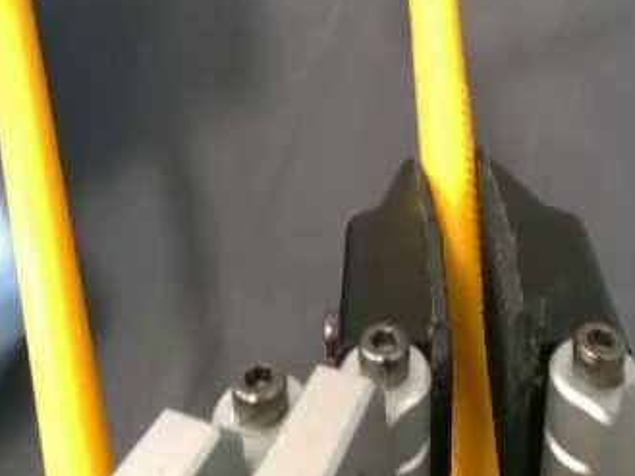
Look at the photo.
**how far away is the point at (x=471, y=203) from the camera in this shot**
Estimated at 0.130 m.

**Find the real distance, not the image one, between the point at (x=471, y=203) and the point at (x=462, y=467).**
My estimate is 0.040 m.

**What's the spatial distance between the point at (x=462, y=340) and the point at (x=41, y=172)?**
Looks like 0.096 m.

